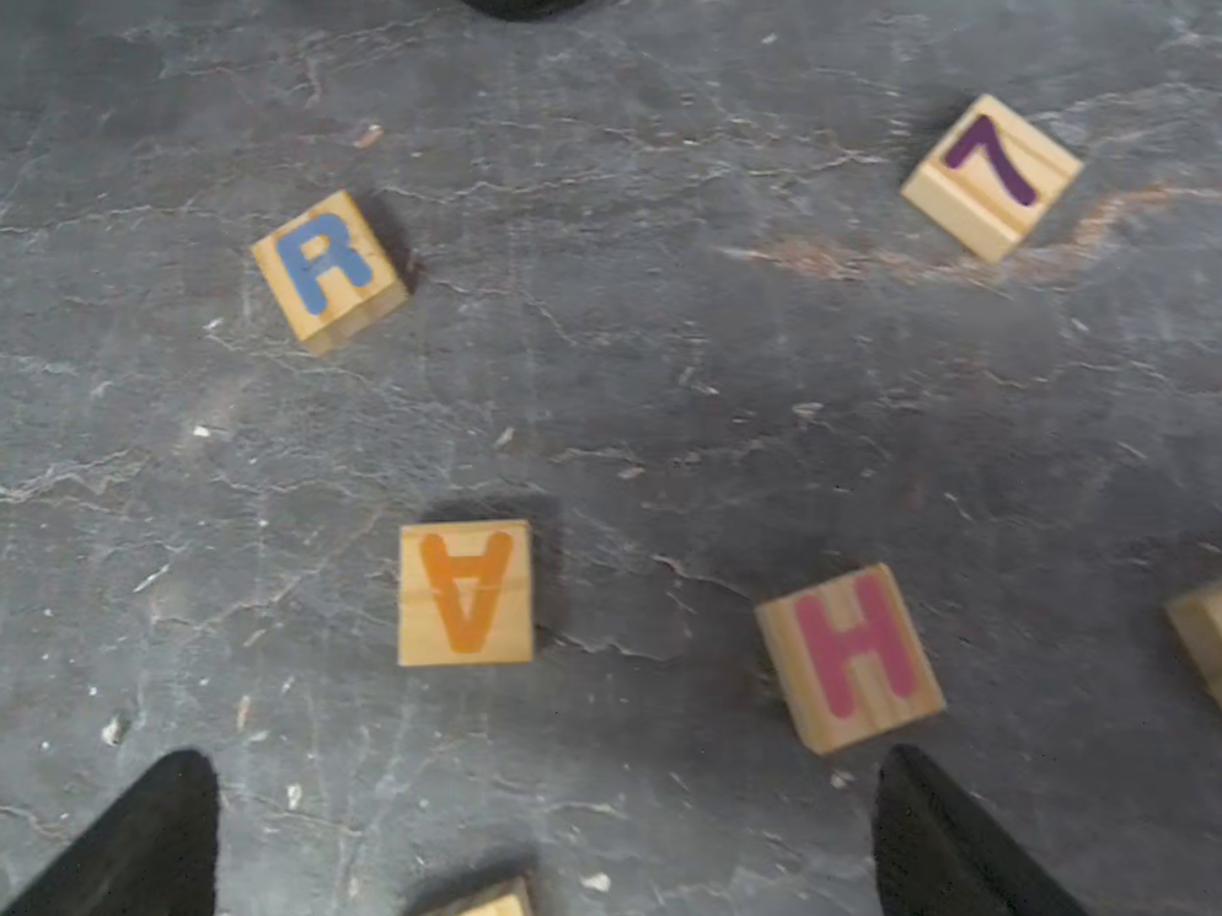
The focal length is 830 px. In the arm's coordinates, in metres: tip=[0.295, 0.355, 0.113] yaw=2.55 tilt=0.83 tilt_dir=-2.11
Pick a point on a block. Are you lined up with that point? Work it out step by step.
Block: at (856, 679)
Going straight down, the gripper lands at: (577, 751)
Error right in the image ≈ 0.062 m
Error up in the image ≈ 0.015 m
Image right, in the arm's axes = (cos(yaw), sin(yaw)) = (cos(2.55), sin(2.55)) = (-0.830, 0.558)
Image up, in the arm's axes = (-sin(yaw), cos(yaw)) = (-0.558, -0.830)
Move = error right * image right + error up * image up = 0.062 * (-0.830, 0.558) + 0.015 * (-0.558, -0.830) = (-0.060, 0.022) m
Target = tip + move = (0.295, 0.355) + (-0.060, 0.022) = (0.235, 0.377) m
Length of the move = sqrt((-0.060)^2 + 0.022^2) = 0.064 m
Lined up (within 0.02 m)? 0.064 >= 0.02, so no
